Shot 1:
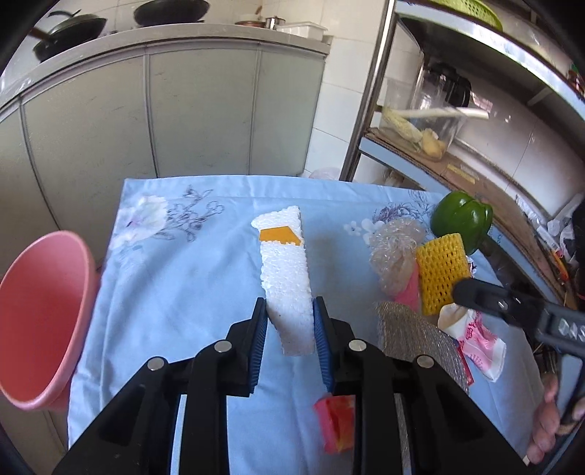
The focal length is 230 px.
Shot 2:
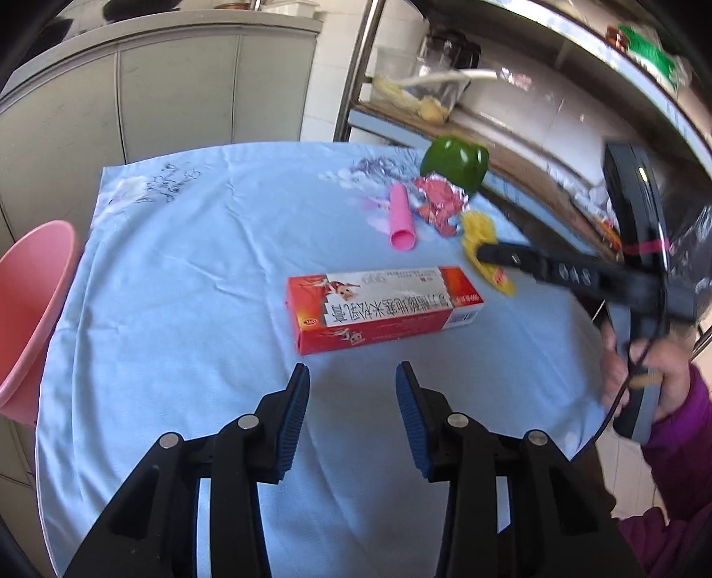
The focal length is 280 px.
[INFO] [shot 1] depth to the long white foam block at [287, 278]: 12.7 cm
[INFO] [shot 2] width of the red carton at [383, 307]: 4.7 cm
